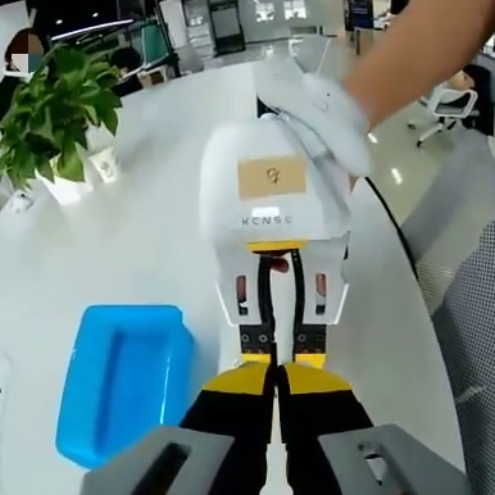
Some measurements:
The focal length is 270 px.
Input: The tan sticker stays where it is. Does the blue container at (131, 362) need to be moved left or right to reach it?
Output: right
Input: Does moving the tan sticker to where the blue container at (131, 362) is mean moving it farther from the camera or closer to the camera?
Output: farther
Input: Relative to the photo, should the tan sticker be pushed down or up so it arrives at the blue container at (131, 362)?
Output: down
